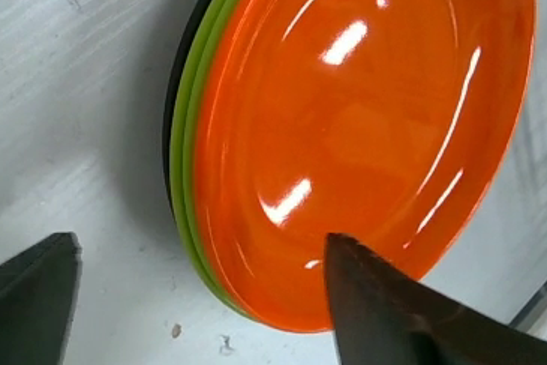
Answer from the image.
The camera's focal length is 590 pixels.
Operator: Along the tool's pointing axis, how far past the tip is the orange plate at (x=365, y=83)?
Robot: about 72 millimetres
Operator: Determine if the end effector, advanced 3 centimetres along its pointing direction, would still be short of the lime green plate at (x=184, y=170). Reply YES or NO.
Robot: NO
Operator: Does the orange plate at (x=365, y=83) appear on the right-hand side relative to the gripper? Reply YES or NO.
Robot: YES
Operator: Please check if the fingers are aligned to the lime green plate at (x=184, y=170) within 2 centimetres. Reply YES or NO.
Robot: YES
